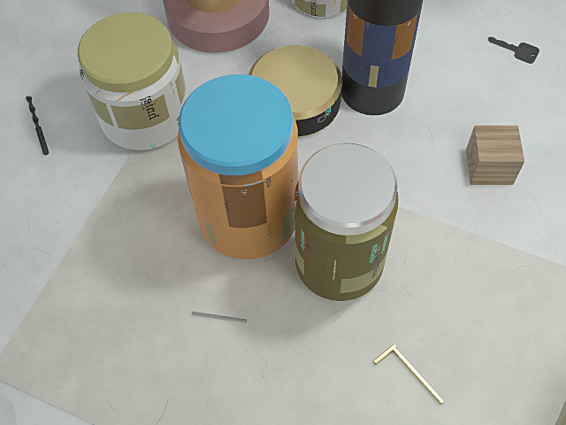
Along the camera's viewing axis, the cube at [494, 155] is 59.1 cm out.
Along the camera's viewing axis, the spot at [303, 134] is 64.1 cm out.
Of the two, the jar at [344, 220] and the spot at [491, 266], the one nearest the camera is the jar at [344, 220].
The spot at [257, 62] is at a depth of 64.8 cm.
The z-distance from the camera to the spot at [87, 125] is 66.1 cm.
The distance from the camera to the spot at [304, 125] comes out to 63.0 cm.
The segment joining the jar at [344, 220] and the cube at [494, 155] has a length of 19.4 cm.
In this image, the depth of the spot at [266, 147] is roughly 47.2 cm.
